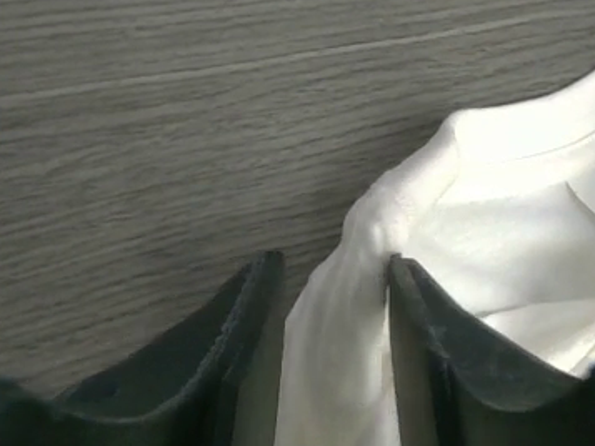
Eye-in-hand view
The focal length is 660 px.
(1) Is point (x=164, y=97) or point (x=269, y=380) the nearer one?
1) point (x=269, y=380)
2) point (x=164, y=97)
Solution: 1
(2) Who's farther from the camera here, point (x=85, y=237) or point (x=375, y=128)?
1) point (x=85, y=237)
2) point (x=375, y=128)
Solution: 2
(3) How far apart, point to point, are point (x=375, y=128) and point (x=164, y=97)?
1) 0.06 m
2) 0.09 m
Solution: 1
(4) How much distance separates the camera from point (x=182, y=285)?
1) 0.17 m
2) 0.28 m
Solution: 1
(5) Camera distance of point (x=169, y=168)?
1) 0.17 m
2) 0.12 m
3) 0.08 m
4) 0.05 m
Solution: 1
